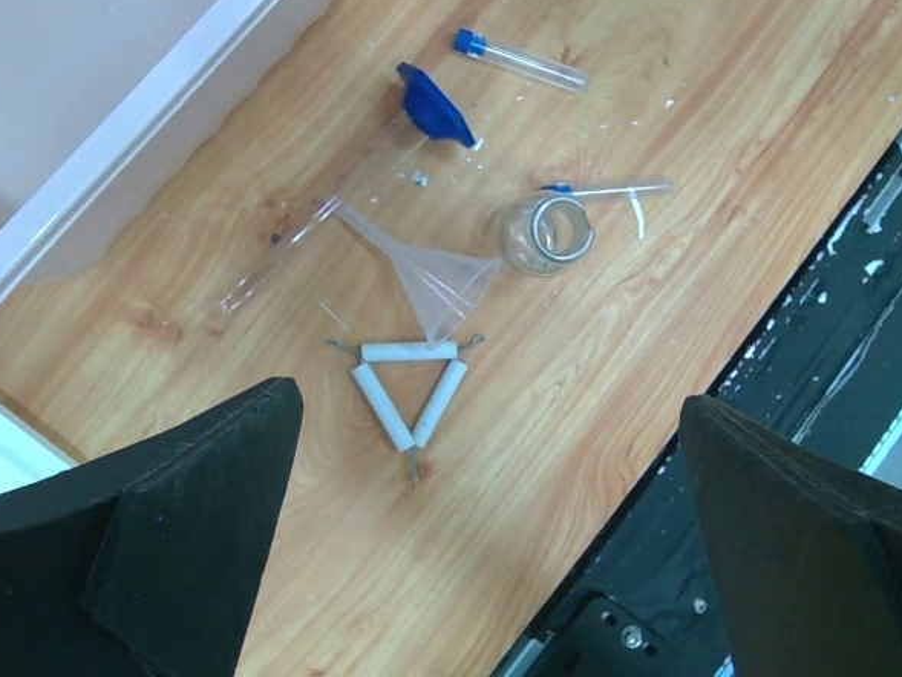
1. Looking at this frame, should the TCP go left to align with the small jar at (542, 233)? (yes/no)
No
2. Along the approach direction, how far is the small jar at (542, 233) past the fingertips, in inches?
6.3 inches
